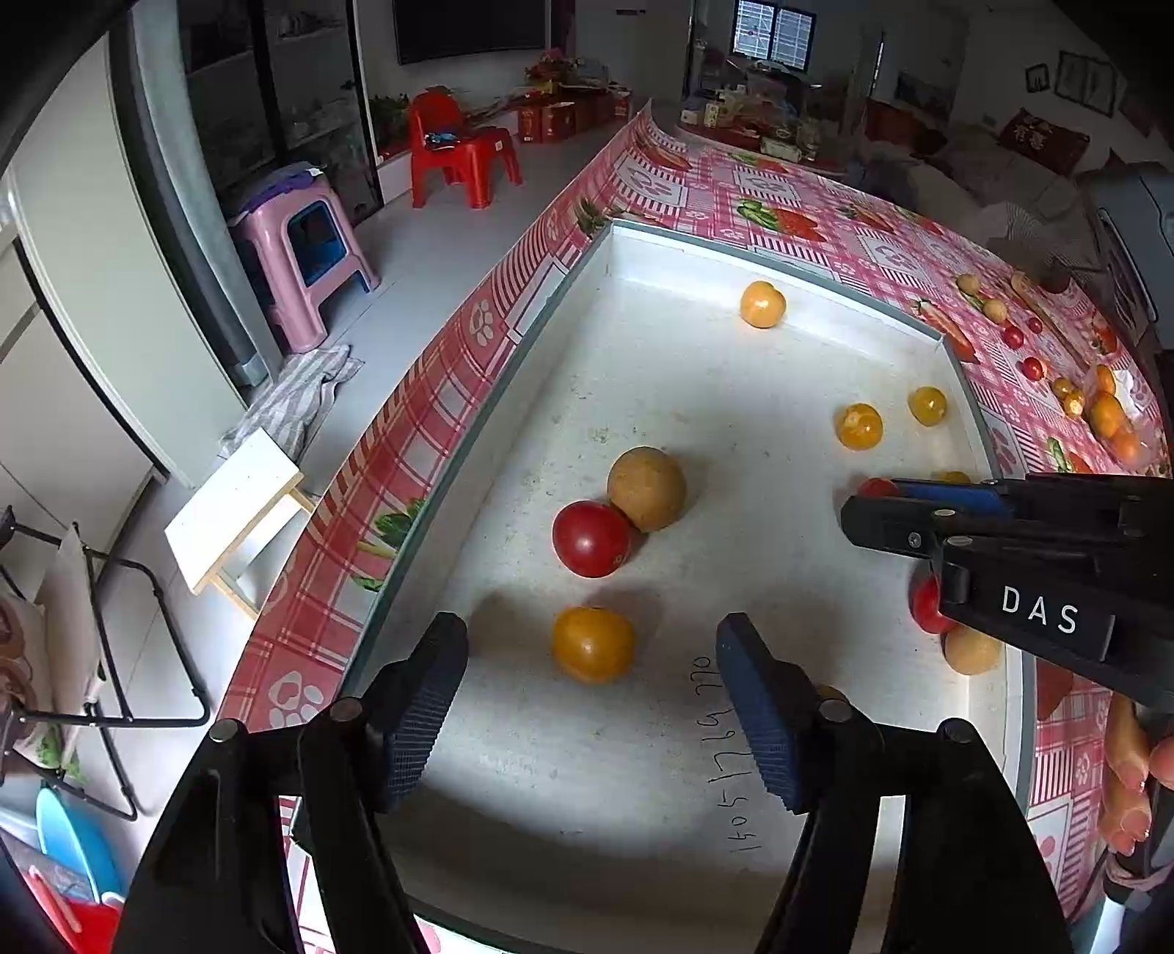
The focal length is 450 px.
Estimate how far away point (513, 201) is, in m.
1.60
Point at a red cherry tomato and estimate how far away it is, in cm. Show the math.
Pixel: (588, 534)
Edge pixels: (551, 535), (630, 543)
Size in pixels = √((630 - 551)² + (543 - 535)²) = 79 px
True size ≈ 2.3 cm
Depth = focal length · true size / size in pixels = 450 · 2.3 / 79 = 13.1 cm
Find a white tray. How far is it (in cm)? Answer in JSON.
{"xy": [572, 816], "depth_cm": 10.1}
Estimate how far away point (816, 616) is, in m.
0.14
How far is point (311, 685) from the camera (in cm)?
10.1
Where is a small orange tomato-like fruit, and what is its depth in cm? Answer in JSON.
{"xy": [764, 306], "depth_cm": 20.7}
